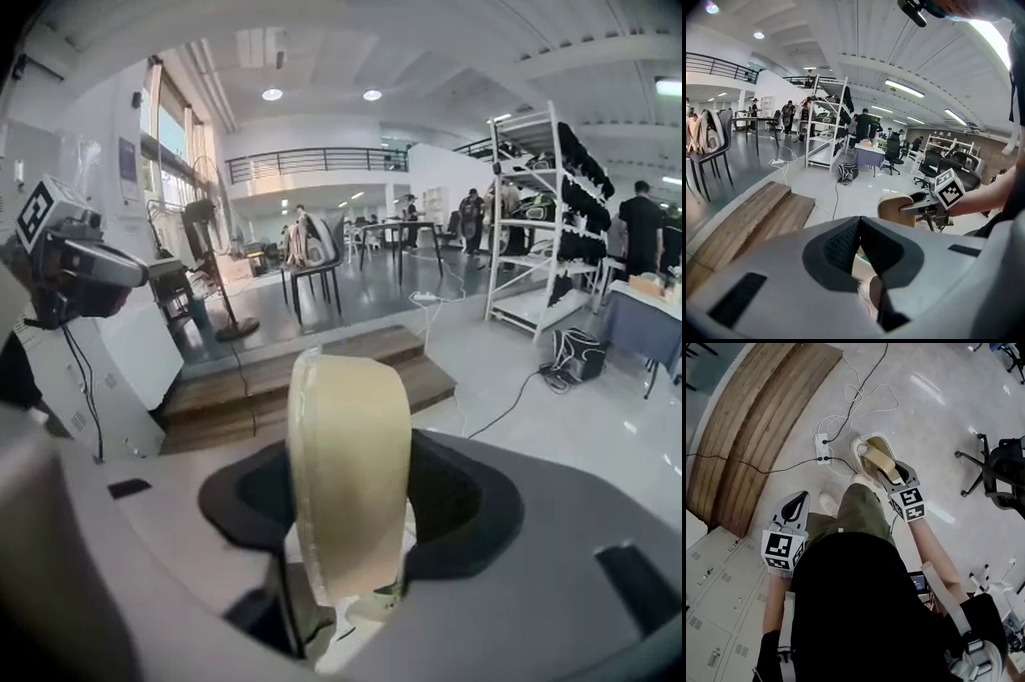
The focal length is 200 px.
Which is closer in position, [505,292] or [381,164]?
[505,292]

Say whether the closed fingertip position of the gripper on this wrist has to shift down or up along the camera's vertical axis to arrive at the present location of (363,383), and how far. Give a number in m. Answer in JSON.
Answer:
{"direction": "up", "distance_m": 0.030}

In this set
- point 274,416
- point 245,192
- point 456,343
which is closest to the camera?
point 274,416

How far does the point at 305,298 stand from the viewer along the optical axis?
7.435 feet

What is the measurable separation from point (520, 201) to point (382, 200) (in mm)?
5204

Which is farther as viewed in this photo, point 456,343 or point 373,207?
point 373,207

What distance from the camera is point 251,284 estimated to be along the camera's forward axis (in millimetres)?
3659

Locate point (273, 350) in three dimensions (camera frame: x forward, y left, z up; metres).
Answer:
(1.438, 0.490, -0.074)

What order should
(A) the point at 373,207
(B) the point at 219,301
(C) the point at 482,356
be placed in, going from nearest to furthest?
(C) the point at 482,356, (B) the point at 219,301, (A) the point at 373,207

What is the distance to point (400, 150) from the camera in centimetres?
458.1

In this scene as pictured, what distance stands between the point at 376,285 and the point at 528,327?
5.430ft

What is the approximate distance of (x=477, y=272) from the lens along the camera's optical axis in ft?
7.786

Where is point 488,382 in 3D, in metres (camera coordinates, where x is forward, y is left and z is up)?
(1.117, -0.970, -0.290)

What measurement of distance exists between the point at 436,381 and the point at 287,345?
1.042m

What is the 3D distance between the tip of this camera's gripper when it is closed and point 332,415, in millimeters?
44

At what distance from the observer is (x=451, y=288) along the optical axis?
74.63 inches

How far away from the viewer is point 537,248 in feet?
4.619

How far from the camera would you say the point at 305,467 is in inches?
2.61

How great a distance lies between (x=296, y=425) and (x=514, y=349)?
1899 millimetres

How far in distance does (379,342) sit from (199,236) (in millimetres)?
2705

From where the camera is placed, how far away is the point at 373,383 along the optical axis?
0.088m

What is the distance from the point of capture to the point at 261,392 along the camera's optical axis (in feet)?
3.754

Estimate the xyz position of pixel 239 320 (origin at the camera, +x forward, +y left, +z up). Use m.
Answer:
(1.961, 1.046, 0.204)

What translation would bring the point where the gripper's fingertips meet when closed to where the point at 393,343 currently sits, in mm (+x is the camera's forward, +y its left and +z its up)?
(1252, -360, 25)

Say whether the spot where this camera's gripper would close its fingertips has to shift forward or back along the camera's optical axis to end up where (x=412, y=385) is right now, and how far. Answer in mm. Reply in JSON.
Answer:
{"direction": "forward", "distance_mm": 1020}

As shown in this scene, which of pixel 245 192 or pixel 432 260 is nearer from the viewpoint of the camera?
pixel 432 260

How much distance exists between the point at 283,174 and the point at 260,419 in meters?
6.160
